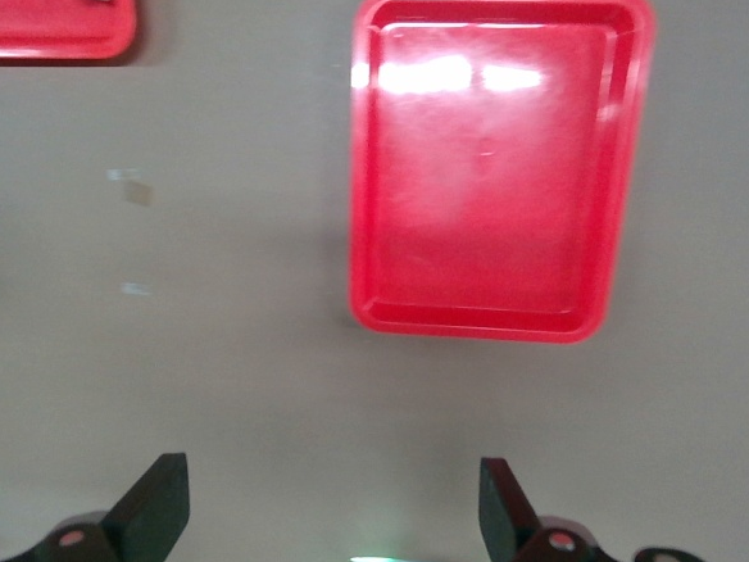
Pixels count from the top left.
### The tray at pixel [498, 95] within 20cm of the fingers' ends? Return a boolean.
False

